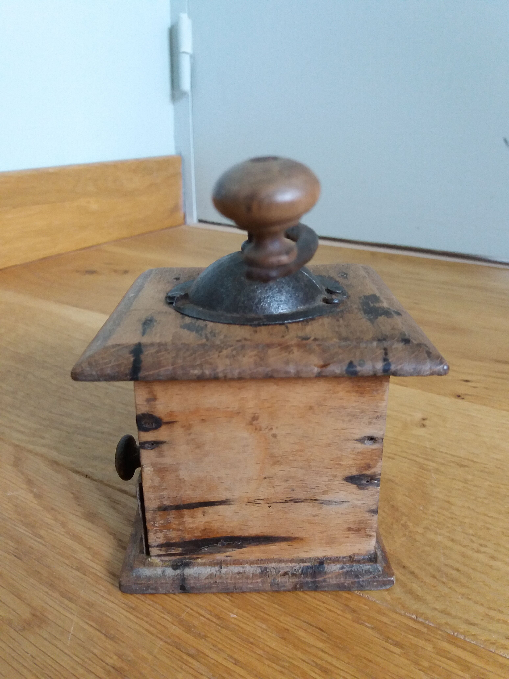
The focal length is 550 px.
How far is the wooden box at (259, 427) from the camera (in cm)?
26.6
